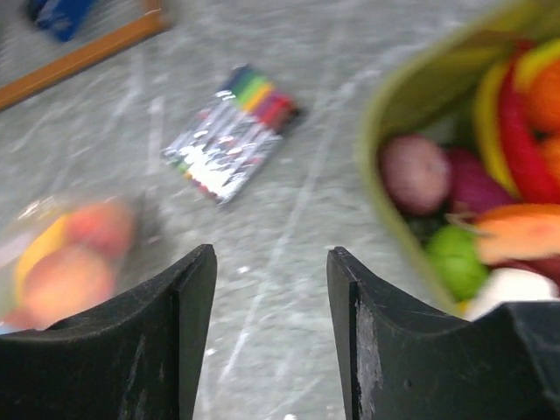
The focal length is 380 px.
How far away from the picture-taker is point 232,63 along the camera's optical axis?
462 millimetres

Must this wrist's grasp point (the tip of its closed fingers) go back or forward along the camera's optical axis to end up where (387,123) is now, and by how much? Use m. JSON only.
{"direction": "forward", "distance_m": 0.164}

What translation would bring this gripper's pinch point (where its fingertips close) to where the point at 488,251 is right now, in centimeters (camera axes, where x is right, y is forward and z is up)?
(15.9, 13.0, -1.3)

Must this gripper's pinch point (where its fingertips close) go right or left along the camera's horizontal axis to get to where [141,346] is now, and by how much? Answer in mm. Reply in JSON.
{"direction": "left", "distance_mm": 23}

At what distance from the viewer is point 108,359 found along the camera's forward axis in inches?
2.41

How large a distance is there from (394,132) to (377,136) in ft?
0.148

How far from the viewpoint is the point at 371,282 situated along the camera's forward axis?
10.0 centimetres

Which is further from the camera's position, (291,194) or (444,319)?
(291,194)

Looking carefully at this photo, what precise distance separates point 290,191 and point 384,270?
133 mm

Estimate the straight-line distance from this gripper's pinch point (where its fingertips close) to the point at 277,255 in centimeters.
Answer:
26.9

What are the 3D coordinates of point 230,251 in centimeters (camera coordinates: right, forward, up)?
(-5.5, 42.5, -4.6)

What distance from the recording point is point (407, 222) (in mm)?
367

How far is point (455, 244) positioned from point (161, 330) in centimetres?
28.1

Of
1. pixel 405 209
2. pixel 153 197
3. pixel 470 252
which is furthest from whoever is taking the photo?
pixel 153 197

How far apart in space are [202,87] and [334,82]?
16.0 cm

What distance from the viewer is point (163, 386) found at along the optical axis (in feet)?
0.284

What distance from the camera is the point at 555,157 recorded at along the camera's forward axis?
318 millimetres

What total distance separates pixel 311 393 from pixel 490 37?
1.182 feet

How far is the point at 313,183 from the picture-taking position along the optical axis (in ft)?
1.388

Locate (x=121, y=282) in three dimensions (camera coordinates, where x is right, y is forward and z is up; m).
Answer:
(-0.181, 0.435, -0.082)

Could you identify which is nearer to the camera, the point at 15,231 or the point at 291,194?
the point at 291,194

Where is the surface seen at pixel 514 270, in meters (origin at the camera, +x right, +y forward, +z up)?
(0.167, 0.266, -0.043)

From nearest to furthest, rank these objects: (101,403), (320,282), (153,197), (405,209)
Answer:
(101,403), (405,209), (320,282), (153,197)

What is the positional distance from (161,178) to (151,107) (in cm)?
9.2

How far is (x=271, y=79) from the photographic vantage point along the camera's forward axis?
1.478 feet

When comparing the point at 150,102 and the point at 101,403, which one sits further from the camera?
the point at 150,102

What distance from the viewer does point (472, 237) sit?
0.965 ft
